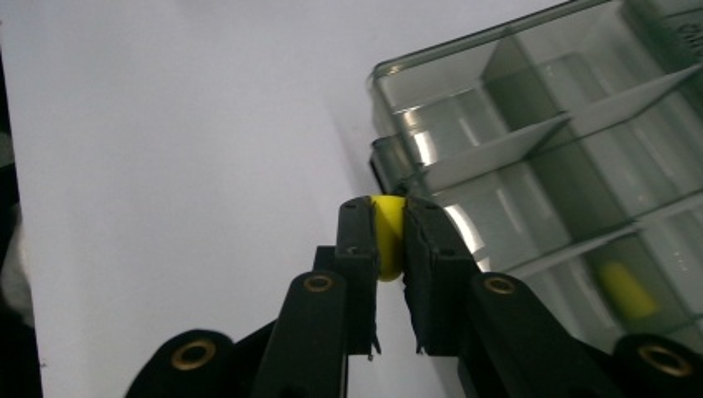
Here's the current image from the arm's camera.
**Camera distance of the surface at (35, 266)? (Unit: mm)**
Roughly 173 mm from the viewpoint.

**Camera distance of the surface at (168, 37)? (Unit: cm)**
Around 21.1 cm.

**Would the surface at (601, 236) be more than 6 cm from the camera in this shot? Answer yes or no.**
yes

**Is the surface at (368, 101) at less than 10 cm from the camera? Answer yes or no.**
no

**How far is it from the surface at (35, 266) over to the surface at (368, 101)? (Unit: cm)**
Somewhere around 18.4 cm.

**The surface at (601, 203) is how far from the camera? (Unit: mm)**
It's about 141 mm away.

